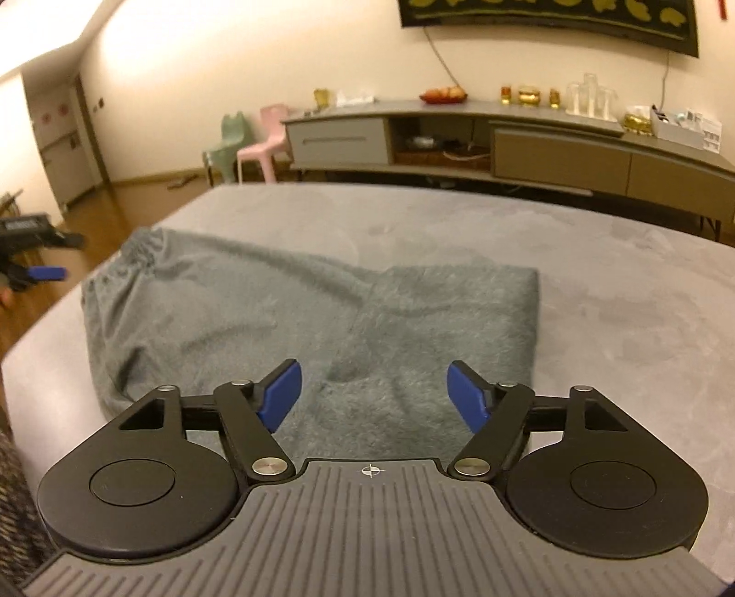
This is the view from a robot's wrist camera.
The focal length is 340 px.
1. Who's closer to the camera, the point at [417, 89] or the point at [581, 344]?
The point at [581, 344].
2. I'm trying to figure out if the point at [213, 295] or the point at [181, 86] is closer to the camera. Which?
The point at [213, 295].
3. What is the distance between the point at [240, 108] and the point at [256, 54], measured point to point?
1.6 ft.
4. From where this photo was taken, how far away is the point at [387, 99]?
5.6 ft.
